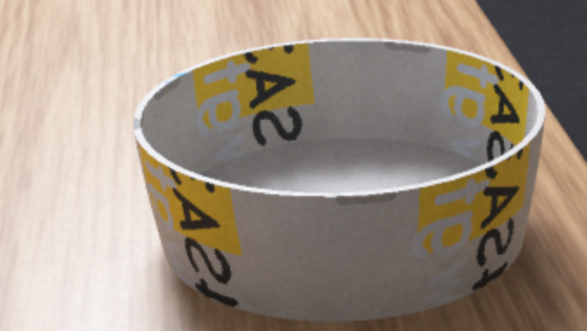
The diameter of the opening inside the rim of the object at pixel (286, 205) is 7 cm.
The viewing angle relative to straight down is 66 deg.
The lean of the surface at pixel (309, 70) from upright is 6 deg.
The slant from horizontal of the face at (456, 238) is 83 deg.
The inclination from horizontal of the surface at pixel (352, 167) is 0 deg.
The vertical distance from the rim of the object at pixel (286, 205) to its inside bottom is 2 cm.
